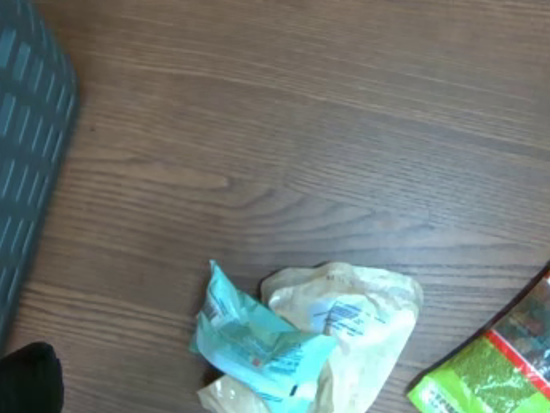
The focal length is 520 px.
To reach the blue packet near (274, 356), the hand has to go left.
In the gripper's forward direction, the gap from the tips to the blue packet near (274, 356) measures 8.3 inches.
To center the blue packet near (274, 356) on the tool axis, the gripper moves 1.5 inches left and 7.8 inches down.
